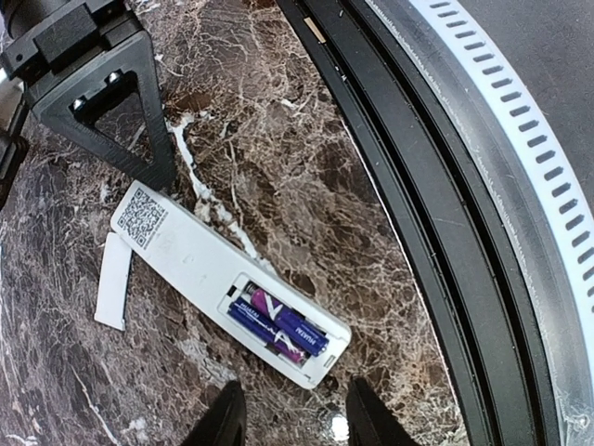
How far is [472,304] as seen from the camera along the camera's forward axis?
5.73 inches

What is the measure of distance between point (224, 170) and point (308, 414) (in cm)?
14.7

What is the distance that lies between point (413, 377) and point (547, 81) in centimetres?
20.9

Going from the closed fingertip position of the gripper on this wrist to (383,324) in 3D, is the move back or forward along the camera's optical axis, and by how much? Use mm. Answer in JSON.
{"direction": "forward", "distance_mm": 61}

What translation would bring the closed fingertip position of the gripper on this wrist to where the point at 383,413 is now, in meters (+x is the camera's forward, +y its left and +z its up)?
(-0.024, -0.022, 0.006)

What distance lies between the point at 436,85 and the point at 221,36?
0.16 metres

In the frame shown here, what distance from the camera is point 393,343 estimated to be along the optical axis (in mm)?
151

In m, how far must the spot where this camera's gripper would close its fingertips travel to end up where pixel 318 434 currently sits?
0.08

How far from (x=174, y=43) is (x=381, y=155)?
185mm

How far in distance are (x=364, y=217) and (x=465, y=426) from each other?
0.436ft

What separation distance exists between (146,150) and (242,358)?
0.15 m

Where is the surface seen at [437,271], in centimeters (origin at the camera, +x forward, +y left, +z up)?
(15.3, -7.8, -2.5)

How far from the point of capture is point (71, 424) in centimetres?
17.6

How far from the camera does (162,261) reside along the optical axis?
0.16 meters

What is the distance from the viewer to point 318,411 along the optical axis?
15.1 cm

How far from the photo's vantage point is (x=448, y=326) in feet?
0.48

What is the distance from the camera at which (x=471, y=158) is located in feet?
0.52

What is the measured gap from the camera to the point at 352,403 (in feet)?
0.28

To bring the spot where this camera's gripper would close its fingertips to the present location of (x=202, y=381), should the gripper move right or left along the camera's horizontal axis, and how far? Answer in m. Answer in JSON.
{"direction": "left", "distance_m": 0.052}

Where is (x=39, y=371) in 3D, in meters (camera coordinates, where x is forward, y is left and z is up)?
(0.189, 0.209, -0.123)

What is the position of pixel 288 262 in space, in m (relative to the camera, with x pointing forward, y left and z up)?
(0.168, 0.000, -0.020)

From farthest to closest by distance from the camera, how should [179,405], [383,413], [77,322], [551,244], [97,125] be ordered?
1. [97,125]
2. [77,322]
3. [179,405]
4. [551,244]
5. [383,413]

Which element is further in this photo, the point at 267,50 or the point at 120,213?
the point at 267,50

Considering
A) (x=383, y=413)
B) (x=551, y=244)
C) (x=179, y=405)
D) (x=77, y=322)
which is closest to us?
(x=383, y=413)

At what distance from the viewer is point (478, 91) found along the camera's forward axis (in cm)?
16.1

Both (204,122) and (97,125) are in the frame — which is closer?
(204,122)

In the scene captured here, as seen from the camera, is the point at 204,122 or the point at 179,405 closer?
the point at 179,405
